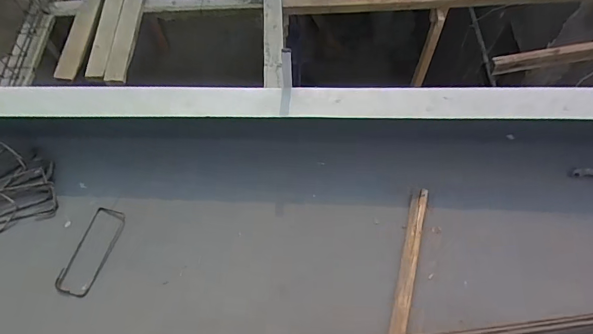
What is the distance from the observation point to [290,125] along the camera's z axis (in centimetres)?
141.5

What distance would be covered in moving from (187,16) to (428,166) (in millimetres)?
1847

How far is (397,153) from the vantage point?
1.436 m

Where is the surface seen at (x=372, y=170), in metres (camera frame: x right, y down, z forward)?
(0.272, 0.014, 1.424)

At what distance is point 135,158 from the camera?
1376mm

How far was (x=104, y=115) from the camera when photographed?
139.9cm

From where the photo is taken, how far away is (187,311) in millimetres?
1345

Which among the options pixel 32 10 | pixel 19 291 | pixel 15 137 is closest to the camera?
pixel 19 291

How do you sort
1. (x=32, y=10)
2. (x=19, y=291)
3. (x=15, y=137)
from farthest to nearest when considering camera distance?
(x=32, y=10), (x=15, y=137), (x=19, y=291)

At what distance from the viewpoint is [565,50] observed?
2378mm

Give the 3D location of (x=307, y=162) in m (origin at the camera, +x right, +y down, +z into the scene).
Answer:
(0.040, -0.018, 1.428)

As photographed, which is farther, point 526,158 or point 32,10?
point 32,10

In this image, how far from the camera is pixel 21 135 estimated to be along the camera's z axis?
1422 millimetres

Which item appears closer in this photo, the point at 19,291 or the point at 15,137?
the point at 19,291

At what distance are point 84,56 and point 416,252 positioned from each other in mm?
1976

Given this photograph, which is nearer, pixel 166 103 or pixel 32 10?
pixel 166 103

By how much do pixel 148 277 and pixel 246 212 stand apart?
1.284 ft

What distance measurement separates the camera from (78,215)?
137.4cm

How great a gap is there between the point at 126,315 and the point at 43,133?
71.8 centimetres

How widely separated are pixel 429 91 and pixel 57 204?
4.395ft

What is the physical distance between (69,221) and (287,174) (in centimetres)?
77.0

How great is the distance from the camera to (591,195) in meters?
1.431

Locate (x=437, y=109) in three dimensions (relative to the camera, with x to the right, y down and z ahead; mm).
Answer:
(487, -196, 1367)
